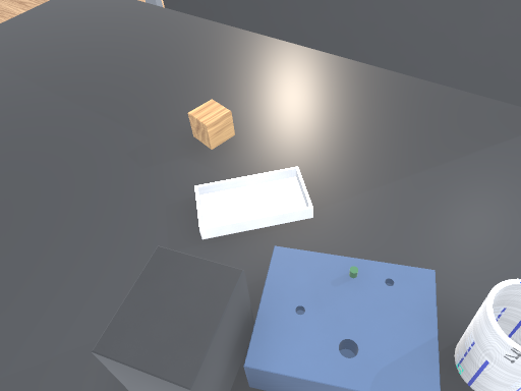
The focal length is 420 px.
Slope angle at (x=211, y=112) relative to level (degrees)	0°
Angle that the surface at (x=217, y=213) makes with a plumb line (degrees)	90°
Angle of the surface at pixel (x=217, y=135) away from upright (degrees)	0°
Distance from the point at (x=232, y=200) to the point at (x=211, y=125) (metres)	0.10 m
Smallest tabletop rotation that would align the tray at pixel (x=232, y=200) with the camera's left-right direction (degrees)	11°
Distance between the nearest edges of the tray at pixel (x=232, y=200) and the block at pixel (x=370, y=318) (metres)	0.05 m
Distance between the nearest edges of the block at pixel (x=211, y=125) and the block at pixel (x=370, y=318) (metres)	0.18 m
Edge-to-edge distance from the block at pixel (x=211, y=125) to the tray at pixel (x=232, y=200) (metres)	0.07 m
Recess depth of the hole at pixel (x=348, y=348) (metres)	0.02 m
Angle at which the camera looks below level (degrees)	48°
